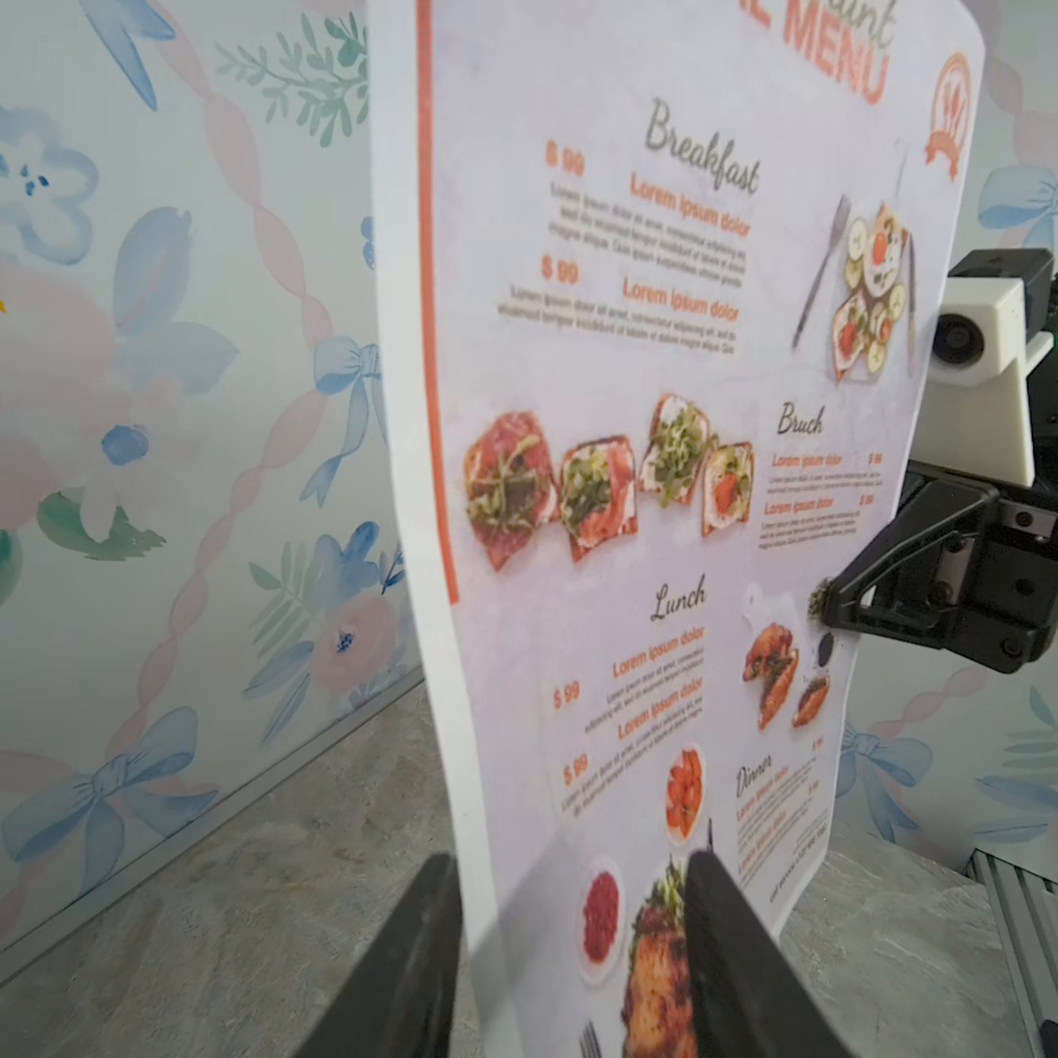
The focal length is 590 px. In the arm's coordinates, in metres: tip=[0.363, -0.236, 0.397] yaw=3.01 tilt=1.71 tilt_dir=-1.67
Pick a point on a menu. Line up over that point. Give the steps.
Menu: pixel (671, 185)
Where the gripper would land: (546, 1013)
Offset right in the picture ≈ 0.001 m
Offset up in the picture ≈ 0.048 m
Picture right, in the arm's axes = (cos(yaw), sin(yaw)) = (cos(3.01), sin(3.01)) = (-0.991, 0.131)
Picture up, in the arm's axes = (-sin(yaw), cos(yaw)) = (-0.131, -0.991)
Move = offset right × picture right + offset up × picture up = 0.001 × (-0.991, 0.131) + 0.048 × (-0.131, -0.991) = (-0.007, -0.047) m
New position = tip + move = (0.363, -0.236) + (-0.007, -0.047) = (0.356, -0.283) m
Distance to move = √((-0.007)² + (-0.047)²) = 0.048 m
Lined up before the move (within 0.02 m)? 0.048 ≥ 0.02, so no
